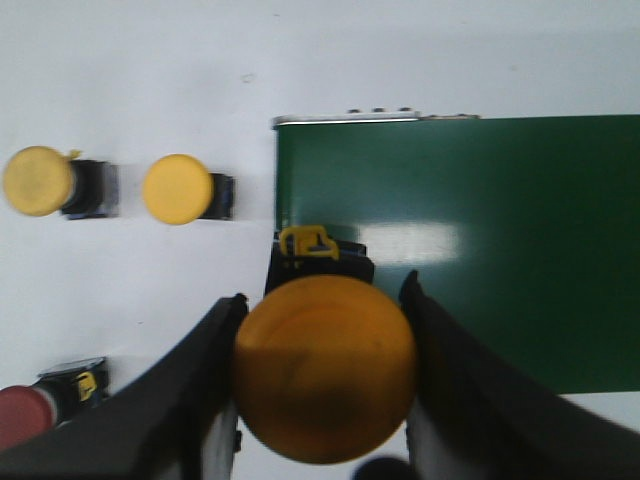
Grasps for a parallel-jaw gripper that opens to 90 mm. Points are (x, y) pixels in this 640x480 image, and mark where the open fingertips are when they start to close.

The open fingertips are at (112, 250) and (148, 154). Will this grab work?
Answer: No

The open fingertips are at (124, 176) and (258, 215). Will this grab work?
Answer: Yes

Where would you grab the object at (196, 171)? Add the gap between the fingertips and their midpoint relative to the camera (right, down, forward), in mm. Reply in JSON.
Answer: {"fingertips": [[175, 243], [208, 145]], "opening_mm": 61, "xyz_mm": [-77, -14, 292]}

